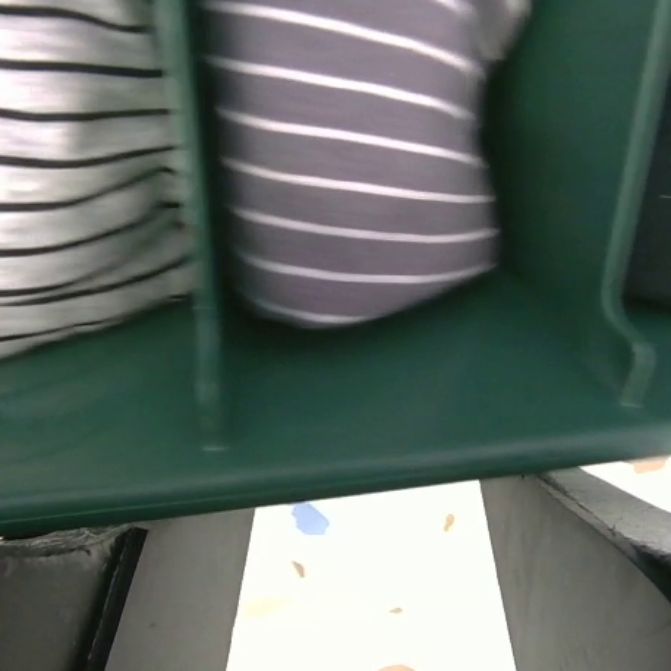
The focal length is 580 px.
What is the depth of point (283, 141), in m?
0.078
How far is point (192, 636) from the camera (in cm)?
9.3
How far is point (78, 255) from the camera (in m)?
0.085
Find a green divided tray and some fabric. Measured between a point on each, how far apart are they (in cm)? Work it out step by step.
Green divided tray: at (186, 410), depth ≈ 8.0 cm
Fabric: at (349, 93), depth ≈ 7.7 cm
Gap across the image ≈ 4.8 cm
Depth gap = 8.0 − 7.7 = 0.3 cm
Distance = √(gap across the image² + depth gap²) = √(4.8² + 0.3²) = 4.8 cm
